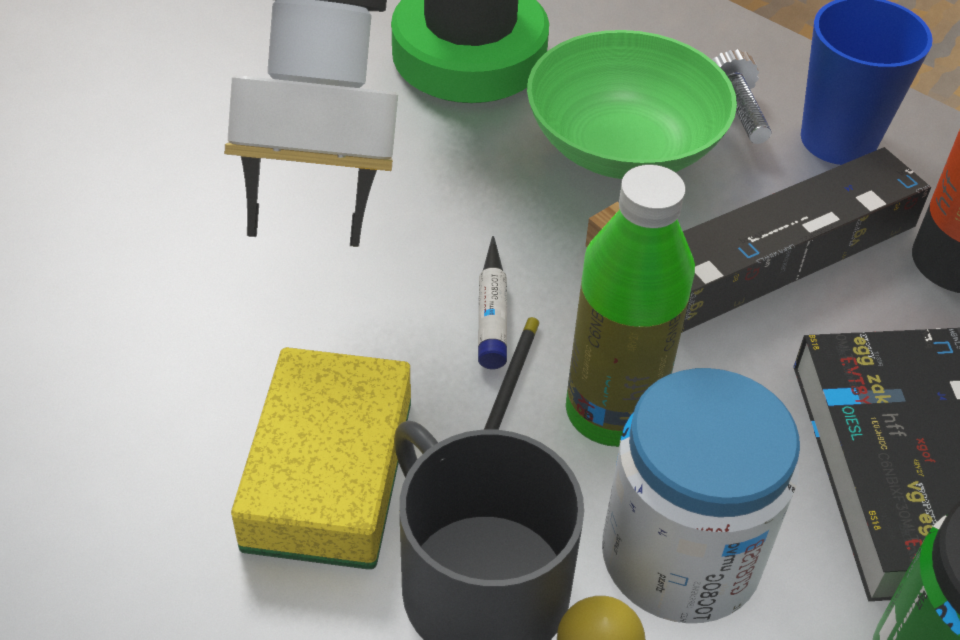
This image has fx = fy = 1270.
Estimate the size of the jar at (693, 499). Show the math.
Physical size ≈ 13.0 cm
Opposite edges: (650, 613), (741, 375)
Size in the image = sqrt((741 - 650)^2 + (613 - 375)^2) = 255 px
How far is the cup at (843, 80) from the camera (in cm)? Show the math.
Physical size ≈ 6.4 cm
Opposite edges: (808, 76), (908, 88)
Size in the image = sqrt((908 - 808)^2 + (88 - 76)^2) = 101 px
Distance from the camera = focal length * physical size / size in the image = 1270 * 6.4 / 101 = 80.5 cm
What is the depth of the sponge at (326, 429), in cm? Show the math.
Physical size ≈ 11.6 cm
Opposite edges: (299, 560), (342, 354)
Size in the image = sqrt((342 - 299)^2 + (560 - 354)^2) = 210 px
Distance from the camera = focal length * physical size / size in the image = 1270 * 11.6 / 210 = 70.2 cm
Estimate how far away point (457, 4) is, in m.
0.872
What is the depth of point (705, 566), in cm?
59.5
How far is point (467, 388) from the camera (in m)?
0.739
